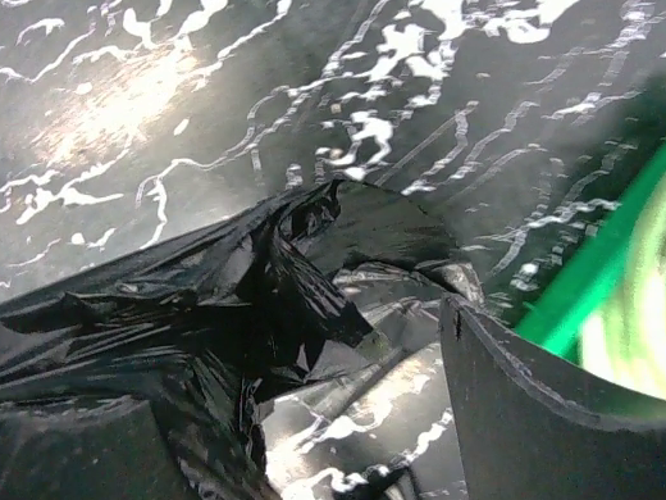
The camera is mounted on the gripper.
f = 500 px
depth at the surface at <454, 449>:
35.4 centimetres
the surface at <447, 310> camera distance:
13.7 centimetres
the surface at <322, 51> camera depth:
29.7 centimetres
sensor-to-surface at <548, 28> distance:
29.7 centimetres
